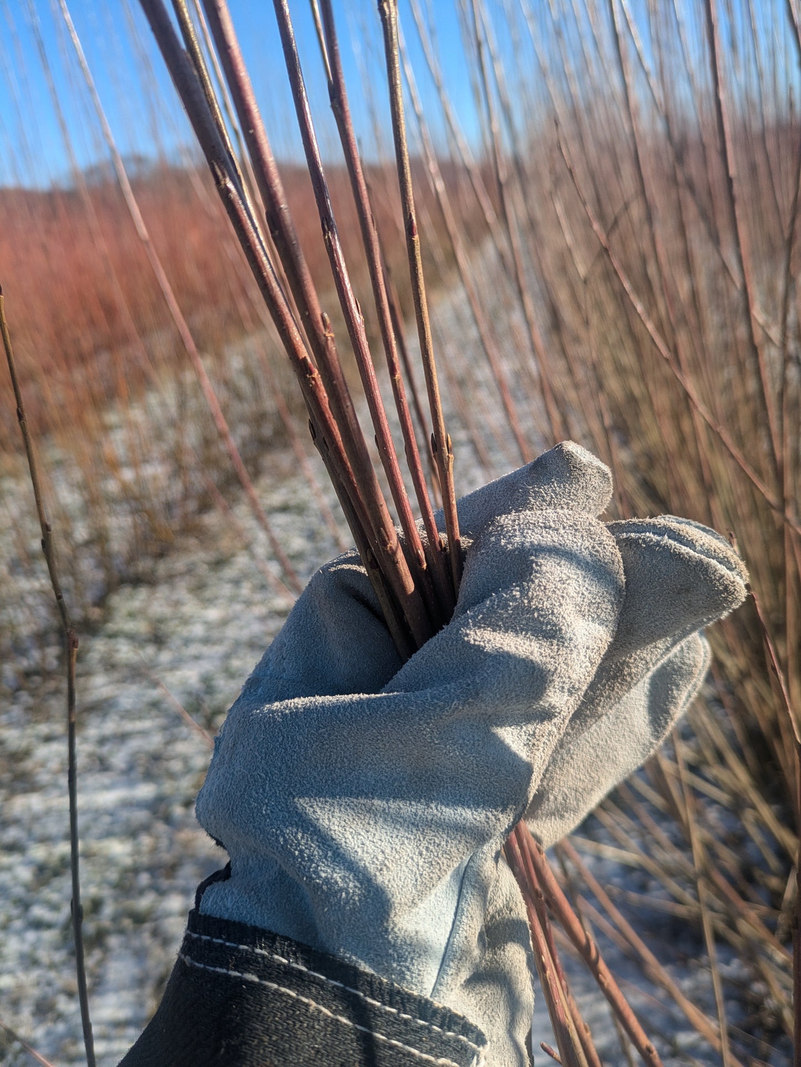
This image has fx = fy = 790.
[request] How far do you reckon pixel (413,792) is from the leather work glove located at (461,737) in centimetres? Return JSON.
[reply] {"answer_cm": 2.1}
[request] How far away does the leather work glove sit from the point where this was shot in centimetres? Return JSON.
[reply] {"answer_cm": 21.1}
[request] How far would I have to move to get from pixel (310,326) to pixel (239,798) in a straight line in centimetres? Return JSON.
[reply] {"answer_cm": 12.7}
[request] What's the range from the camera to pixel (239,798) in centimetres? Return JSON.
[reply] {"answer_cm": 21.6}
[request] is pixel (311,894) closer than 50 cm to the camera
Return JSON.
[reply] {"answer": true}
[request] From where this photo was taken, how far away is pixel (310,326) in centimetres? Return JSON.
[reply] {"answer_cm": 18.9}
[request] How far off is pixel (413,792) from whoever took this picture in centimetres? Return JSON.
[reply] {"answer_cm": 21.6}
